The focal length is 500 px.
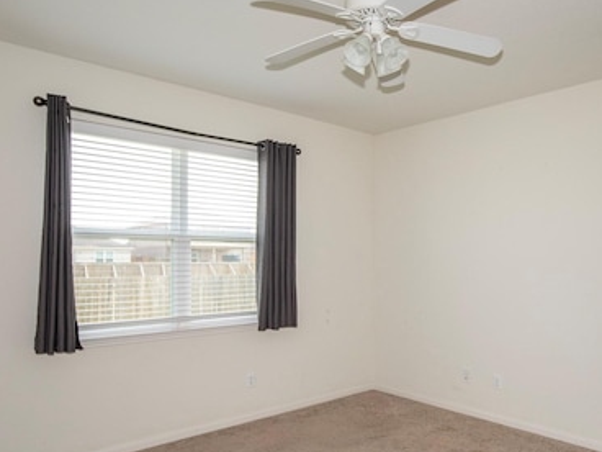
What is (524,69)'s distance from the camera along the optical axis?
336 centimetres

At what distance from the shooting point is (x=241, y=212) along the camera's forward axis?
178 inches

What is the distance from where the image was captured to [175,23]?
309 cm

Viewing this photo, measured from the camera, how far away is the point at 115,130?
12.8 ft

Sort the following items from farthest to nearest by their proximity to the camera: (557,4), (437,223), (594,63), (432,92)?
(437,223)
(432,92)
(594,63)
(557,4)

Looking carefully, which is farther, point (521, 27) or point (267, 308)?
point (267, 308)

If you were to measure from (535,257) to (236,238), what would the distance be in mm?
2518

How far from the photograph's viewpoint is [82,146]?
3.81 metres

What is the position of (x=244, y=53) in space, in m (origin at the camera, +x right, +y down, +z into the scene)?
(-0.33, -1.10, 3.44)

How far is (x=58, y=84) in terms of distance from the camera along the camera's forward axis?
3714mm

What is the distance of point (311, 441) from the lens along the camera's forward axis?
383cm

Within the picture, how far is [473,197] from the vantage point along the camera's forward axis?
14.3ft

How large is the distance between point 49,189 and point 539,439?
3871mm

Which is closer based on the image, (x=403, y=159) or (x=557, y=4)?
(x=557, y=4)

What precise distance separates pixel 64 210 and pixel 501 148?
10.8ft

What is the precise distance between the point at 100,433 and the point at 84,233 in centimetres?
140

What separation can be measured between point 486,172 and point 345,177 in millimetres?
1492

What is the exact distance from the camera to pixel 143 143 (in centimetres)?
403

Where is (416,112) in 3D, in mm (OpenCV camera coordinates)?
(1056, -1022, 4524)

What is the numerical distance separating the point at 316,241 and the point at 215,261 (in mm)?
1033

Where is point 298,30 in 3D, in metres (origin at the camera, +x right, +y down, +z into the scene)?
(0.01, -1.11, 3.03)

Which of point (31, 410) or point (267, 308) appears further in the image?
point (267, 308)

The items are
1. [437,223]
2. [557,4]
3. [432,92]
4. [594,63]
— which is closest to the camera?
[557,4]
